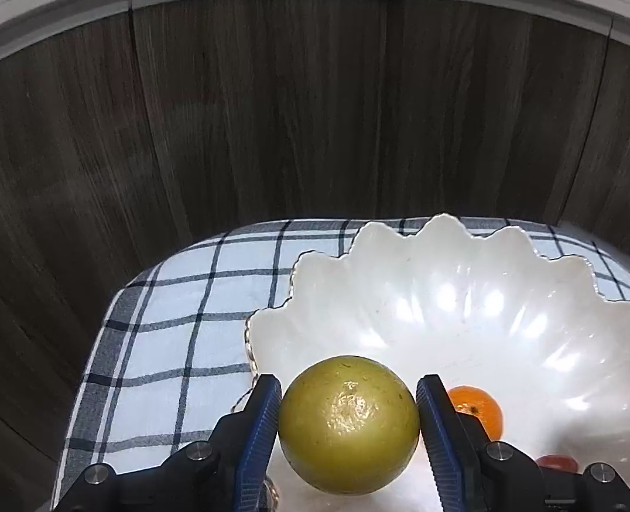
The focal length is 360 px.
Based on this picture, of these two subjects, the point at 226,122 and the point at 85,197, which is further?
the point at 226,122

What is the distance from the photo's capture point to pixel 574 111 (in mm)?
386

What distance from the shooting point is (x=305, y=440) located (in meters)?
0.091

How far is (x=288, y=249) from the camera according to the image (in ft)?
1.172

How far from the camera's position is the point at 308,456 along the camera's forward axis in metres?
0.089

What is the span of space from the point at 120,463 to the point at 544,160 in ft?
2.050

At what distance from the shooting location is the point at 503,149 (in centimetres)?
50.8

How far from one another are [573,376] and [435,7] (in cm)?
56.6

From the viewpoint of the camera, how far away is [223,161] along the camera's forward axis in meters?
0.485

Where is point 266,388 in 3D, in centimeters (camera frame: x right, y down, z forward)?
(-1.5, 3.8, 10.1)

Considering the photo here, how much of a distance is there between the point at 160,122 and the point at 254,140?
15.1 centimetres

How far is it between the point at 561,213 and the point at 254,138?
48.8 centimetres

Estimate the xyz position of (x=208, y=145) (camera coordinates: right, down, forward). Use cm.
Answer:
(-14.4, -14.9, 45.4)

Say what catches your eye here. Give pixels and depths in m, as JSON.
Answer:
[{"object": "round yellow-green fruit", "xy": [350, 433], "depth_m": 0.088}, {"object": "white wavy bowl", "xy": [470, 303], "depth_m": 0.270}]

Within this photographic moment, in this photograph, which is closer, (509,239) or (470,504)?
(470,504)

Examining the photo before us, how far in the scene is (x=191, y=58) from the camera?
377 millimetres

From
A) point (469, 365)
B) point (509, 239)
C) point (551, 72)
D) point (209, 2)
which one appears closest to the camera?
point (469, 365)

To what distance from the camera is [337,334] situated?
243 millimetres
